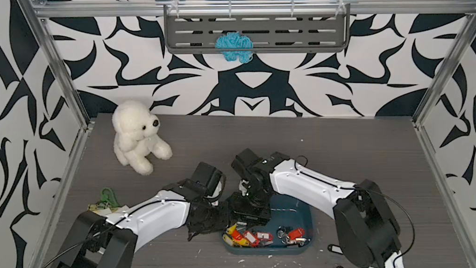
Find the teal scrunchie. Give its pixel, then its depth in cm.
(234, 41), 92.4 cm
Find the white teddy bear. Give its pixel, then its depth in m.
(136, 128), 0.955 m
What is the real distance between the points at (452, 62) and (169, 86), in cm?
87.8
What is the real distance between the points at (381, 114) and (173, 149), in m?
0.737
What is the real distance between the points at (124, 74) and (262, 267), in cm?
72.6
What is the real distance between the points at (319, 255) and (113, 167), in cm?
66.0
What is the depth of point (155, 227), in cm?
57.3
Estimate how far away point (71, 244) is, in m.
0.489
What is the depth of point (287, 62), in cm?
111.0
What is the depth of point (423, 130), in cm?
126.7
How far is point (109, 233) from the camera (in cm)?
51.1
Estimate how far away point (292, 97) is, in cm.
120.5
